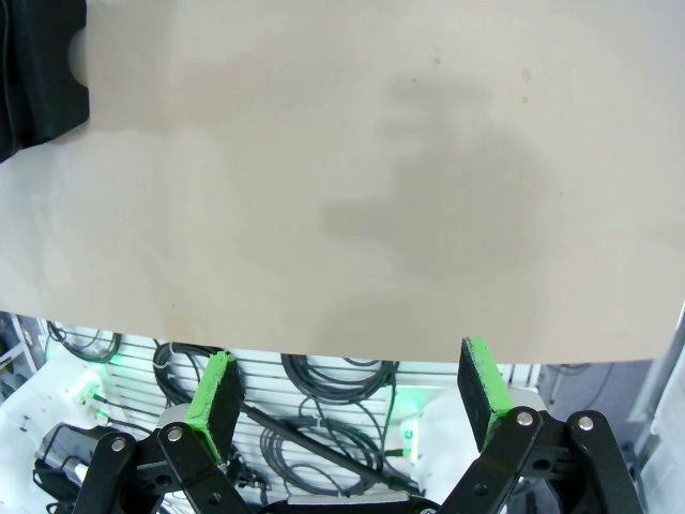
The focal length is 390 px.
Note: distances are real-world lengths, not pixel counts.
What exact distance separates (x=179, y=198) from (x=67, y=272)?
24.2 centimetres

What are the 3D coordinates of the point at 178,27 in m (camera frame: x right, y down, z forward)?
(-0.166, -0.240, 0.310)

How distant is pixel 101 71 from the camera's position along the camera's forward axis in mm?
338

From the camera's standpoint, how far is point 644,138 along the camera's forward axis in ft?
0.884

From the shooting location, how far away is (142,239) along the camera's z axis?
1.325 feet

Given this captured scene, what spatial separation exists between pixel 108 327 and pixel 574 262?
573 millimetres

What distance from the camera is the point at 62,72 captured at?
0.304 m

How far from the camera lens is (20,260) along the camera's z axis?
46.7 centimetres

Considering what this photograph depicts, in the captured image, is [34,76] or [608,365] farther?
[608,365]

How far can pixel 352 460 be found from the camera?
63.6 centimetres

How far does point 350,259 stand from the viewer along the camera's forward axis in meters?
0.367

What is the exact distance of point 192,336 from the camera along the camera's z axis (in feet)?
1.443

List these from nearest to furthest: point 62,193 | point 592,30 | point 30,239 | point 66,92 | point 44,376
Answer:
point 592,30, point 66,92, point 62,193, point 30,239, point 44,376

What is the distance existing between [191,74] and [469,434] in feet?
1.842

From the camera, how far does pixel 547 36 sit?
0.850 feet

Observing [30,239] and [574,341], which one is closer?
[574,341]

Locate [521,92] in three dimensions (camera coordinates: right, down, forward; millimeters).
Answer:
(152, -149, 283)

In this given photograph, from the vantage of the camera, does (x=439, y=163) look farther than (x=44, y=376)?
No

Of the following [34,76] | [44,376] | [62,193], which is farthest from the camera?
[44,376]

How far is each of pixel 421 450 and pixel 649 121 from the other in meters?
0.504

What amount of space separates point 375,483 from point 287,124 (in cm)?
65.9

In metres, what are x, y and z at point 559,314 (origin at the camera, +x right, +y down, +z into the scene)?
(0.218, 0.047, 0.348)

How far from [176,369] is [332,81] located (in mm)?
580
